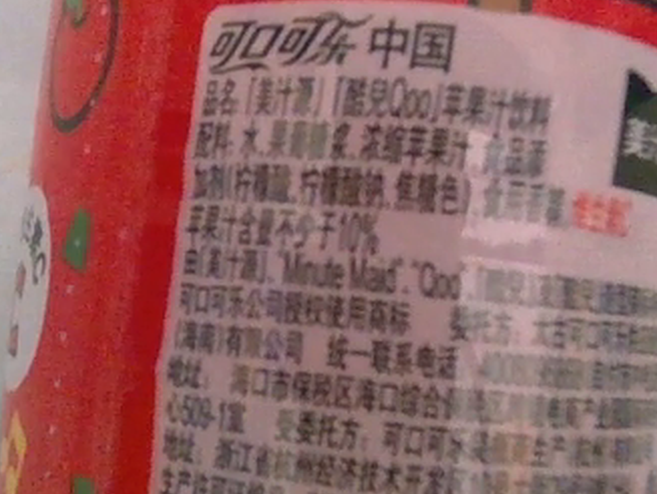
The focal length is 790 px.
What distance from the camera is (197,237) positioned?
54 mm

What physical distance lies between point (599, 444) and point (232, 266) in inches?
1.10

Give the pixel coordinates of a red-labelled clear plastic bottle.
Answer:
[404,290]

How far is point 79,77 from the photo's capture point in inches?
2.47

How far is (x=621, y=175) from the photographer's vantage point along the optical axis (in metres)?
0.057

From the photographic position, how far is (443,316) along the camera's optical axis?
0.170 ft

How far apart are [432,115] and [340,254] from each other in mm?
11

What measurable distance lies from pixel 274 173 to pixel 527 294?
19 millimetres

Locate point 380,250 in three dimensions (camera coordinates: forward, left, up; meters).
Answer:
(0.052, -0.003, 0.000)

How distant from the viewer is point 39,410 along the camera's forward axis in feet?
0.200

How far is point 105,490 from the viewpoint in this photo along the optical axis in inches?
2.17

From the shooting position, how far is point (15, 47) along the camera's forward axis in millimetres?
113

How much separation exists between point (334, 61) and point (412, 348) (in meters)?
0.020

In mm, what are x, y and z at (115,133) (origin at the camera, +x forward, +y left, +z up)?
(59, 16, 9)

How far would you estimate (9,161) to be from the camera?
0.112 m
